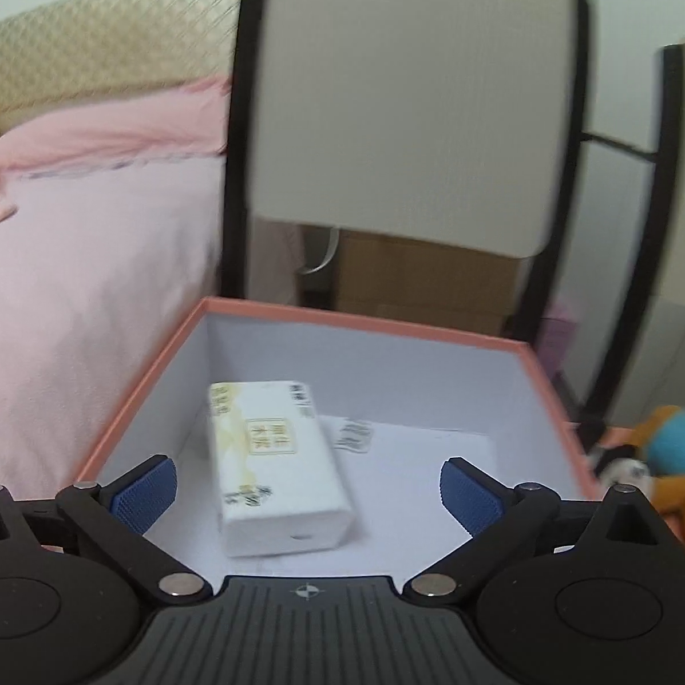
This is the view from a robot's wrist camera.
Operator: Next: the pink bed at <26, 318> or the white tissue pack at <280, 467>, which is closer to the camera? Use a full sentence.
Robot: Comparing the pink bed at <26, 318> and the white tissue pack at <280, 467>, the smaller distance from the camera belongs to the pink bed.
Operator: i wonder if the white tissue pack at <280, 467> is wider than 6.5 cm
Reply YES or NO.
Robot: YES.
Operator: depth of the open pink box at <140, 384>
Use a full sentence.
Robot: Along the camera's viewing axis, the open pink box at <140, 384> is 0.273 m out.
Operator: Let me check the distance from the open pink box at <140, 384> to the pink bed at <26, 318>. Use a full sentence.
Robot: The pink bed at <26, 318> lies at a distance from the open pink box at <140, 384> of about 0.091 m.
